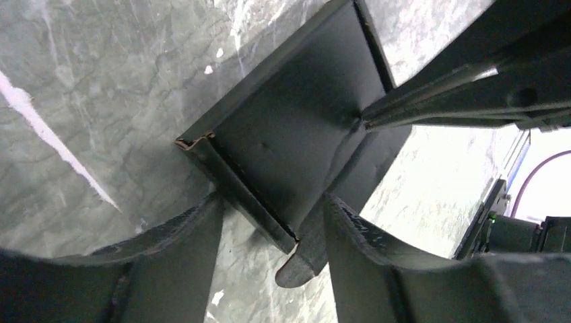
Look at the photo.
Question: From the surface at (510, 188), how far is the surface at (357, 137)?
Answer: 54.3 centimetres

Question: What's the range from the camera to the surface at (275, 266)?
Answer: 18.7 centimetres

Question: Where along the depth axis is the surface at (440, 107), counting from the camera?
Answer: 13.7 centimetres

